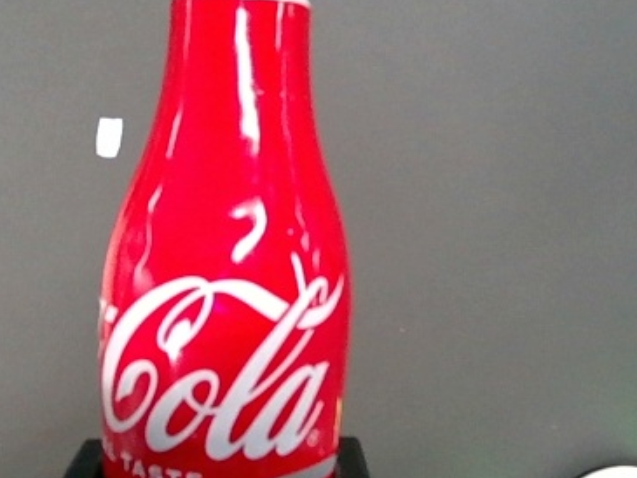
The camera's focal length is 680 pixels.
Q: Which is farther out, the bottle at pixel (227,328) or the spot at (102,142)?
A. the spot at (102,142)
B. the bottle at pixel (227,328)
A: A. the spot at (102,142)
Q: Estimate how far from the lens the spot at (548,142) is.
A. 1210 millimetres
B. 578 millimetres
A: B. 578 millimetres
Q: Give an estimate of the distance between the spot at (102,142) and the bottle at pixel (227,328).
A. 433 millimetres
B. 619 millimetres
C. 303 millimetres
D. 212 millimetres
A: A. 433 millimetres
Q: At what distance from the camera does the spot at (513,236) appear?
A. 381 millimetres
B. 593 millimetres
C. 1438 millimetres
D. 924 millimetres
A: B. 593 millimetres
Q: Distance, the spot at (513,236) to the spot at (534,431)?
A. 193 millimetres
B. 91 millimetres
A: A. 193 millimetres
